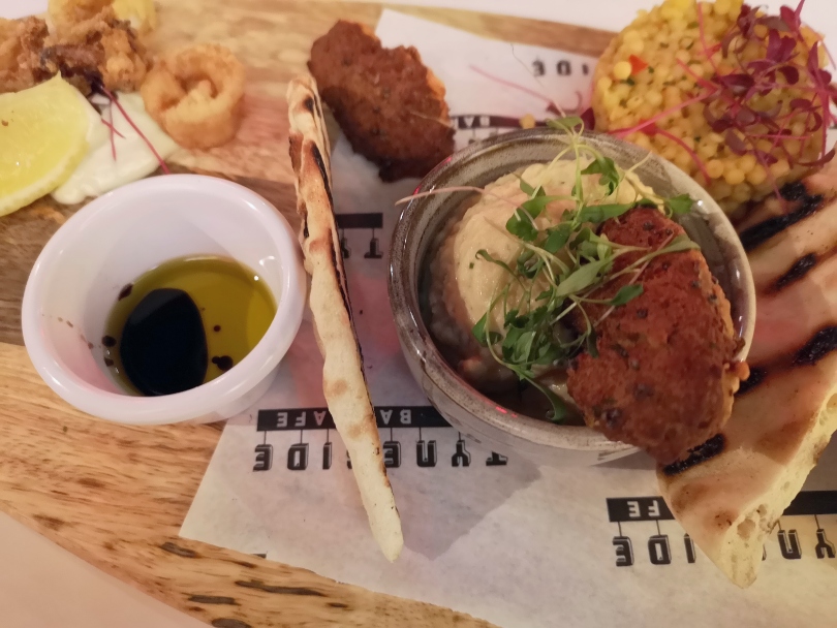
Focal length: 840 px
closest to lens, the herb garnish at pixel [563, 264] or the hummus bowl at pixel [424, 249]: The herb garnish.
the white ceramic dip bowl at pixel [129, 255] width (real): 3.0 inches.
depth order the white ceramic dip bowl at pixel [129, 255] vs the grilled pita bread at pixel [337, 312] - farther: The white ceramic dip bowl.
